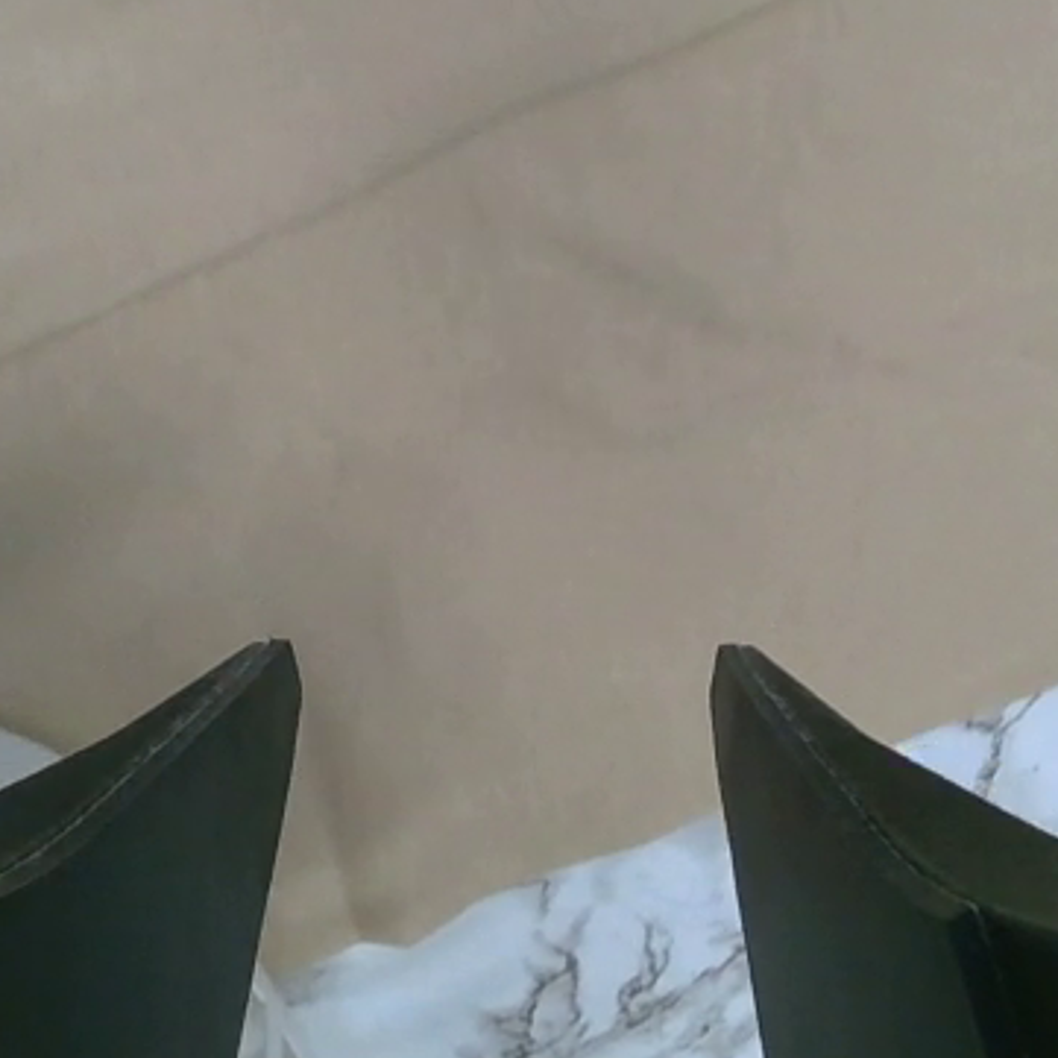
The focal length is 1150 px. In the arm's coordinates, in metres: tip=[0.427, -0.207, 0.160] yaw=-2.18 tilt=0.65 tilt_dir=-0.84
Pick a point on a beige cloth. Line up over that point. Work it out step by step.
Beige cloth: pixel (514, 259)
Going straight down, the gripper lands at: (422, 471)
Offset right in the picture ≈ 0.022 m
Offset up in the picture ≈ 0.049 m
Picture right, in the arm's axes = (cos(yaw), sin(yaw)) = (cos(-2.18), sin(-2.18)) = (-0.572, -0.820)
Picture up, in the arm's axes = (-sin(yaw), cos(yaw)) = (0.820, -0.572)
Move = offset right × picture right + offset up × picture up = 0.022 × (-0.572, -0.820) + 0.049 × (0.820, -0.572) = (0.028, -0.046) m
Goal = tip + move = (0.427, -0.207) + (0.028, -0.046) = (0.455, -0.253) m
Distance to move = √(0.028² + (-0.046)²) = 0.054 m
Lined up before the move (within 0.02 m)? 0.054 ≥ 0.02, so no
